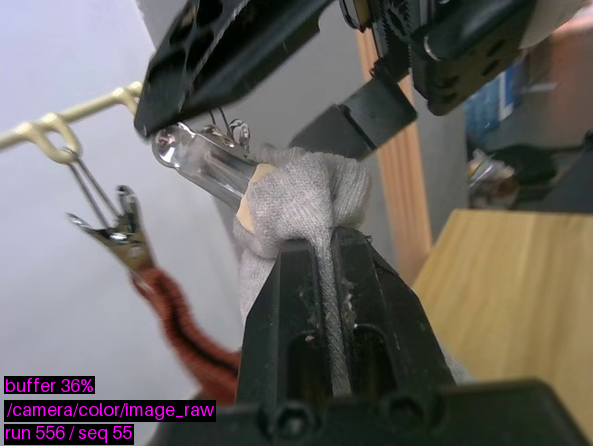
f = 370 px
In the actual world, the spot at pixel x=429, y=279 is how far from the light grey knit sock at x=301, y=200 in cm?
Straight line: 35.9 cm.
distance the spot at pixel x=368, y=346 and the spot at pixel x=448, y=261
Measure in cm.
Roughly 40.1 cm.
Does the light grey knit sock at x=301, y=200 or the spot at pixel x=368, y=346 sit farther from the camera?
That would be the light grey knit sock at x=301, y=200.
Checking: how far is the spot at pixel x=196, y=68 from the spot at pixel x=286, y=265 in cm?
Straight line: 5.4 cm.
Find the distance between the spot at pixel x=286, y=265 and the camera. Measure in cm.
8.0 cm from the camera.
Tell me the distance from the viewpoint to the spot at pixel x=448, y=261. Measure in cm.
42.6 cm or so.
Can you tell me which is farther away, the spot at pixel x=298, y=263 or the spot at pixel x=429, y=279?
The spot at pixel x=429, y=279 is the more distant one.
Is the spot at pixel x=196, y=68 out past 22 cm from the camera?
Nope
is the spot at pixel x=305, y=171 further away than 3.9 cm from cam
Yep
